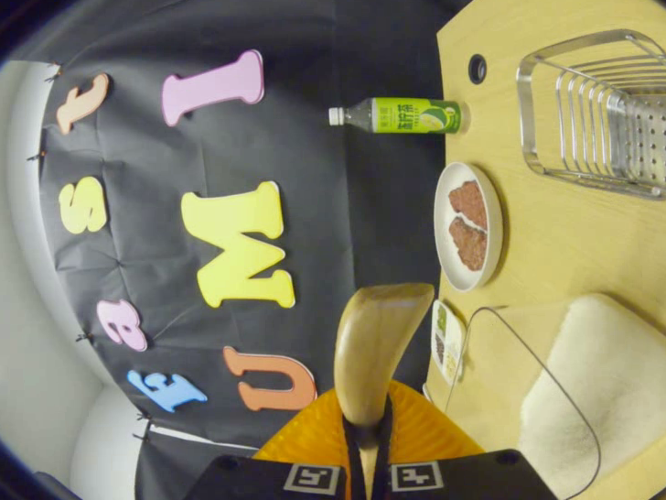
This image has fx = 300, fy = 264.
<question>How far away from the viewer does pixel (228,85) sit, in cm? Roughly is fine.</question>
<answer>57 centimetres</answer>
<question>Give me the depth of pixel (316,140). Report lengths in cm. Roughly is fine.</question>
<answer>63 centimetres</answer>
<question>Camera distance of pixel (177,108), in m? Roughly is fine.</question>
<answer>0.59 metres</answer>
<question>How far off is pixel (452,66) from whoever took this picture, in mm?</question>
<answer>377 millimetres</answer>
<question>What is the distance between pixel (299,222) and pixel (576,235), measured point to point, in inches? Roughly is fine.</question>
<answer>23 inches</answer>
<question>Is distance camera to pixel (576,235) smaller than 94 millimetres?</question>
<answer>nope</answer>
